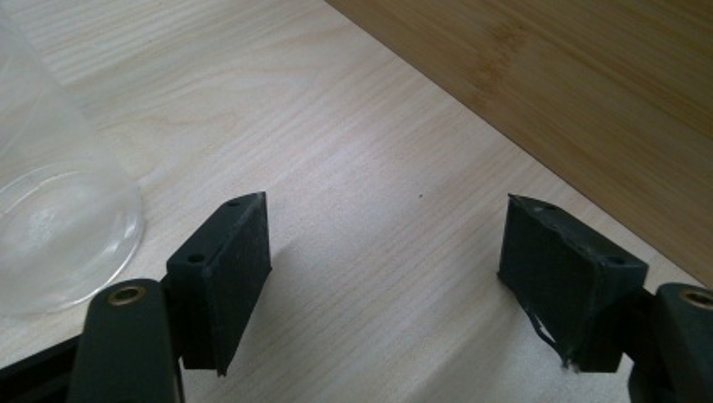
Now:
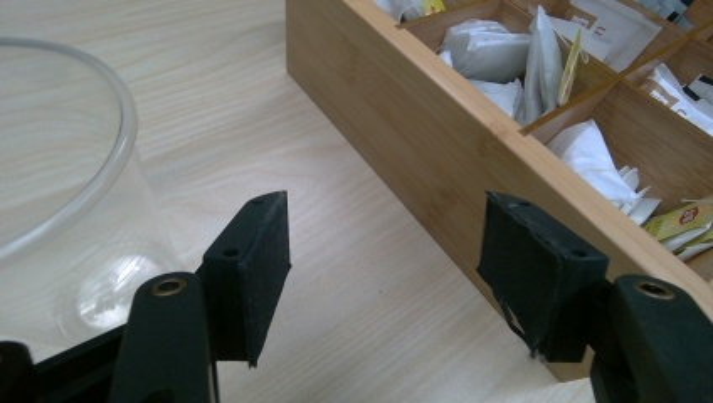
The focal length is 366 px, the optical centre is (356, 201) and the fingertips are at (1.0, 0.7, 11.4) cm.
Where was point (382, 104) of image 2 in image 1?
out of view
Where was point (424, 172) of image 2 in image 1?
[465, 11]
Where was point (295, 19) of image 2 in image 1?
out of view
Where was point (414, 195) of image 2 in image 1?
[452, 60]
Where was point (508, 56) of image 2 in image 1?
out of view
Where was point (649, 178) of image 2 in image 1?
out of view
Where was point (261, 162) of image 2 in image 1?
[242, 58]
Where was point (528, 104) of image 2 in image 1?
out of view
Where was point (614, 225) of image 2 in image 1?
out of view
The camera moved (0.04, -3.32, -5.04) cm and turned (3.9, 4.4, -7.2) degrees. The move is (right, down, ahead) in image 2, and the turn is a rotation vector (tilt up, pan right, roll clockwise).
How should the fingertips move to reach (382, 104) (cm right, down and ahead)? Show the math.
In image 1: out of view, so can't triangulate
Depth ≈ 17.3 cm
Right of the camera = (x − centre x) × depth / focal length = (382 − 356) × 17.3 / 366 = 1.2 cm
Down from the camera = (y − centre y) × depth / focal length = (104 − 201) × 17.3 / 366 = -4.6 cm
From the fingertips = (right, down, depth) − fingertips = (1.2, -4.6, 17.3) − (1.0, 0.7, 11.4) = (0.2, -5.3, 5.9) cm
If I closed now, would that point be between the fingertips? no
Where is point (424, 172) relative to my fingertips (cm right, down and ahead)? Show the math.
In image 1: (465, 11)
Lens distortion: small
Corrected for the turn = (465, 11) rotated by (-3.9, -4.4, 7.2) degrees = (452, 58)
Parallax in y = 58 − 172 = -114 px
Pixels from centre = 58 − 201 = -143 px
Depth = (focal length × move down − pixels from centre × move ahead) / parallax = (366 × (-3.32) − (-143) × (-5.04)) / (-114) = (-1215.12 − 720.72) / (-114) = -1935.84 / (-114) = 17.0 cm
Right of the camera = (x − centre x) × depth / focal length = (424 − 356) × 17.0 / 366 = 3.2 cm
Down from the camera = (y − centre y) × depth / focal length = (172 − 201) × 17.0 / 366 = -1.3 cm
From the fingertips = (right, down, depth) − fingertips = (3.2, -1.3, 17.0) − (1.0, 0.7, 11.4) = (2.2, -2.0, 5.6) cm
If I closed now, would that point be between the fingertips? no
